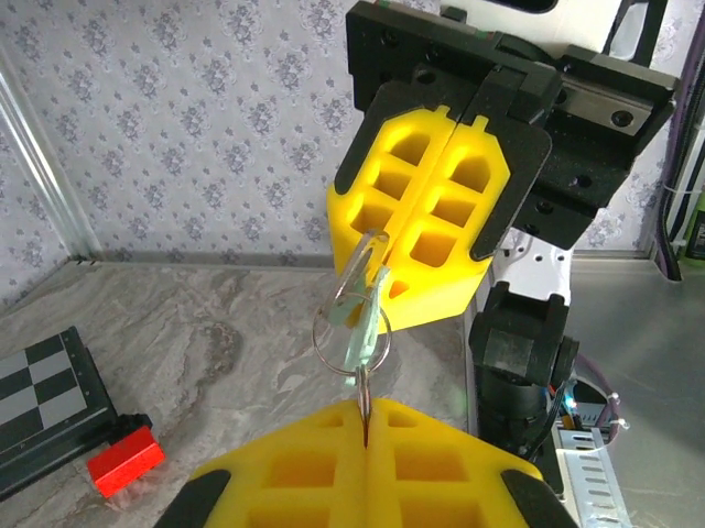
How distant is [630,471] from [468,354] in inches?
7.69

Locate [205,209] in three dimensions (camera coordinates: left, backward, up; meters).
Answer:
(0.275, -0.777, 0.100)

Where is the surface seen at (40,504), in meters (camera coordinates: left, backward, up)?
(0.306, -0.412, -0.231)

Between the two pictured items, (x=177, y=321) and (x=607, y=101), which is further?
(x=177, y=321)

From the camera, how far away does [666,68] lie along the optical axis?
542 millimetres

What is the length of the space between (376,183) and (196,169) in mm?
683

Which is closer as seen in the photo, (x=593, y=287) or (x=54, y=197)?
(x=593, y=287)

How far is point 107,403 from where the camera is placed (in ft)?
1.50

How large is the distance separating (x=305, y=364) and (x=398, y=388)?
4.72 inches

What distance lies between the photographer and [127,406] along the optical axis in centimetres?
50.3

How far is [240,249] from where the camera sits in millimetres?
813

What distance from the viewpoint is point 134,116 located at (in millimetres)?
696

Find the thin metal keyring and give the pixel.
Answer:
(316, 336)

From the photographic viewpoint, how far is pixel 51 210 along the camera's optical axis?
0.79 m

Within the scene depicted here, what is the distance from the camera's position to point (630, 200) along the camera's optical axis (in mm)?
634

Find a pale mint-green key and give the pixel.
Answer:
[361,330]

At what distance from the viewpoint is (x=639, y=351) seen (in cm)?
50.8

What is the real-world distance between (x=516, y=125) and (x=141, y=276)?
2.445 ft

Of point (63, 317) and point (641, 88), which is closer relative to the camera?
point (641, 88)
